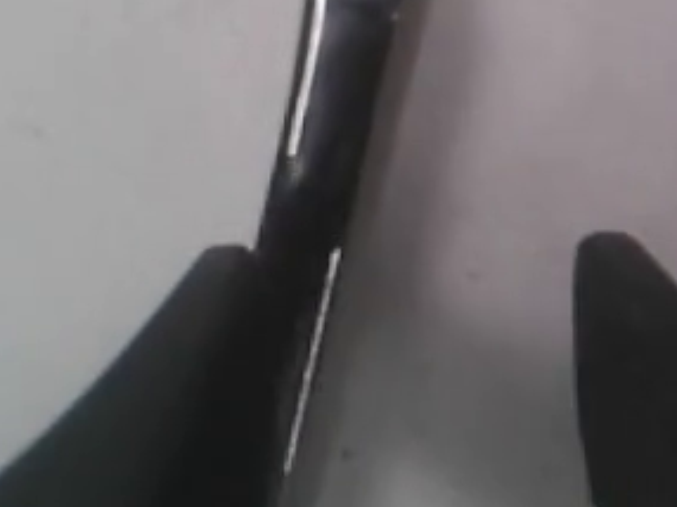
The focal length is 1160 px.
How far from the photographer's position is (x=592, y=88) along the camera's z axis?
0.414 ft

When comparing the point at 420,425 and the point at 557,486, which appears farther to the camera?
the point at 420,425

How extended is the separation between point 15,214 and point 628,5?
75 mm

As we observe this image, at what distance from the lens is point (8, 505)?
0.276ft

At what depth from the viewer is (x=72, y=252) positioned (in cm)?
14.1

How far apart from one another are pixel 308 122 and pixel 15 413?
0.171 ft

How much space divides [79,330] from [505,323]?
50 mm

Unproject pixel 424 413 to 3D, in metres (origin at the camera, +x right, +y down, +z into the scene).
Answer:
(0.010, 0.018, 0.139)

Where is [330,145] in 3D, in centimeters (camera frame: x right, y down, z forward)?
(-0.1, -1.2, 12.9)

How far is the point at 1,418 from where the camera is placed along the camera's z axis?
5.85 inches

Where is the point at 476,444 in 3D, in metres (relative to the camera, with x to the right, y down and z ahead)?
(0.016, 0.022, 0.139)

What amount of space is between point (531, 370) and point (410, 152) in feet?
0.093

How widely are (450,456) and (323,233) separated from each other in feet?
0.100

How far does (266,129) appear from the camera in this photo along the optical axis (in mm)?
132

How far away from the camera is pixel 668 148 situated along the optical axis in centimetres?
12.7

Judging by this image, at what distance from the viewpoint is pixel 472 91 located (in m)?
0.128

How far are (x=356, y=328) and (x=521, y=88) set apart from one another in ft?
0.112

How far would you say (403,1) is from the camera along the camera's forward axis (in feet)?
0.413

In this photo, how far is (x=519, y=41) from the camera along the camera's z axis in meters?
0.126
